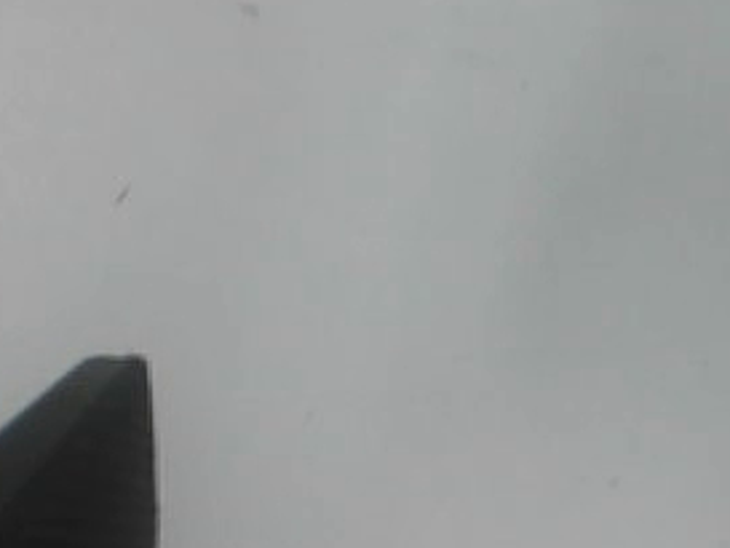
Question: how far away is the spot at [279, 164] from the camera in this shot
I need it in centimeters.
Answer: 32.4

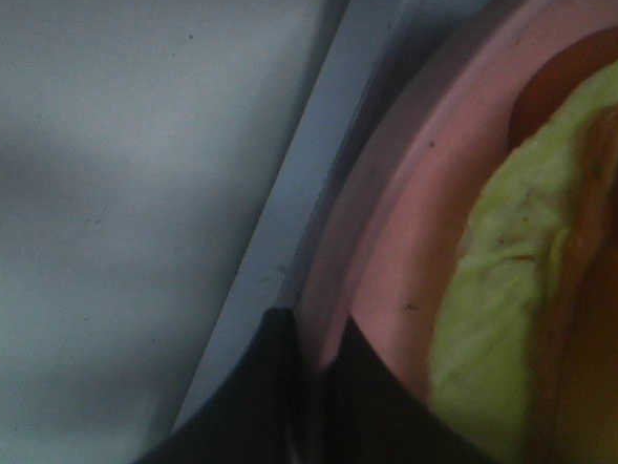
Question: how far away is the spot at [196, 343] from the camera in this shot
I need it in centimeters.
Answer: 21.7

